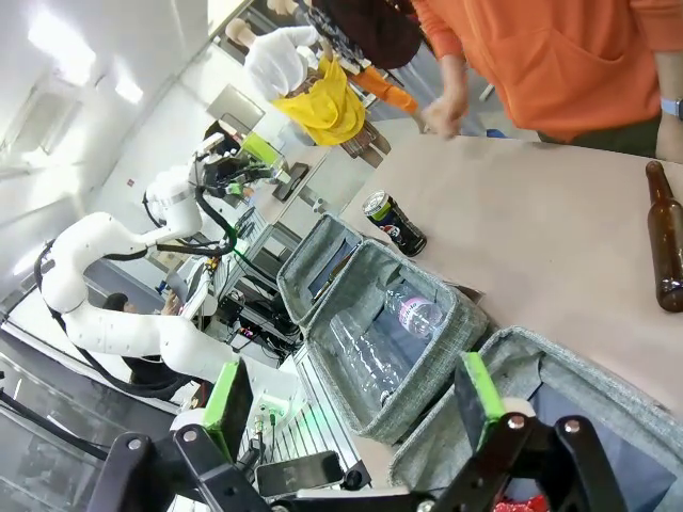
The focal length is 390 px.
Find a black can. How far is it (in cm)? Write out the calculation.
Position in the image: (380, 208)
Edges: (369, 197), (422, 250)
Size in the image = √((422 − 369)² + (250 − 197)²) = 75 px
True size ≈ 14.2 cm
Distance = focal length × true size / size in the image = 390 × 14.2 / 75 = 73.8 cm
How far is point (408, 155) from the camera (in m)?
1.00
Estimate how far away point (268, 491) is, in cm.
62.3
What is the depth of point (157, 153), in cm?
472.0
